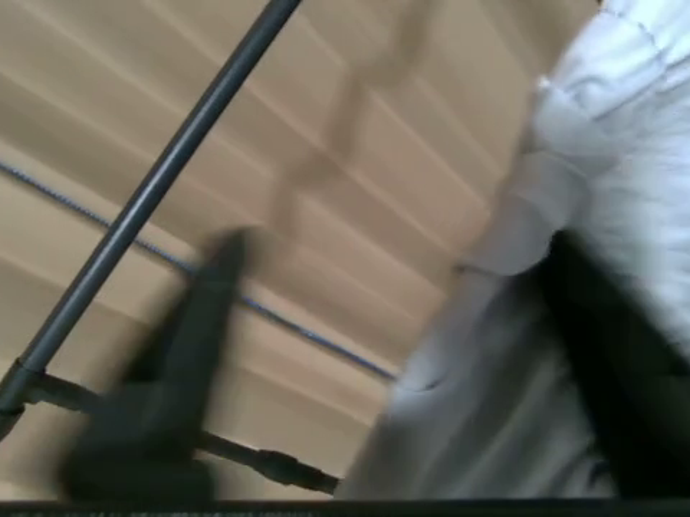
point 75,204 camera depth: 60.2cm.
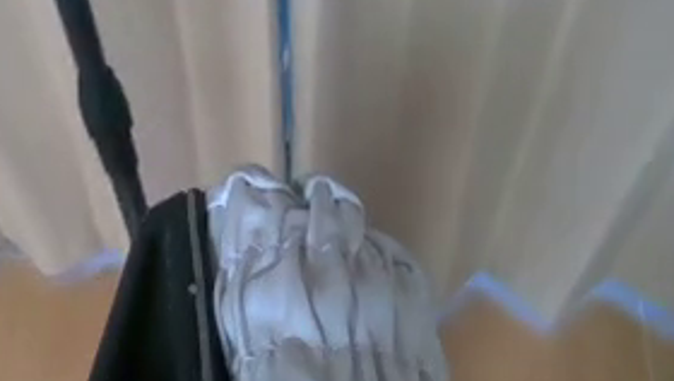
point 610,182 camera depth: 103.7cm.
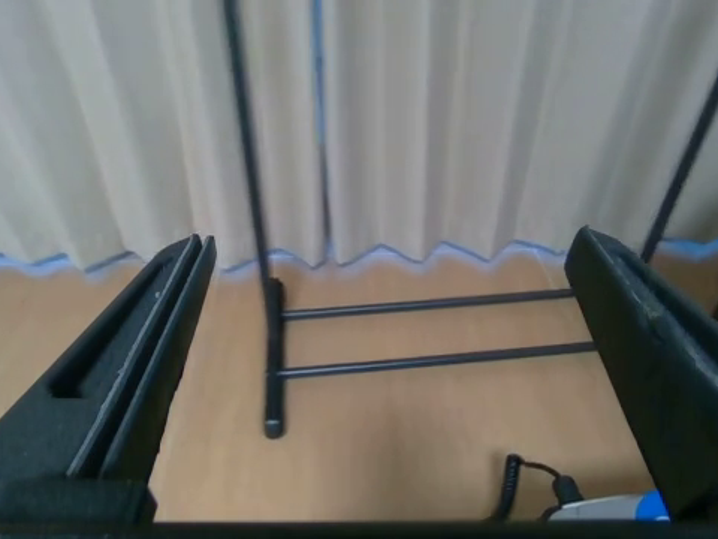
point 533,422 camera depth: 90.4cm.
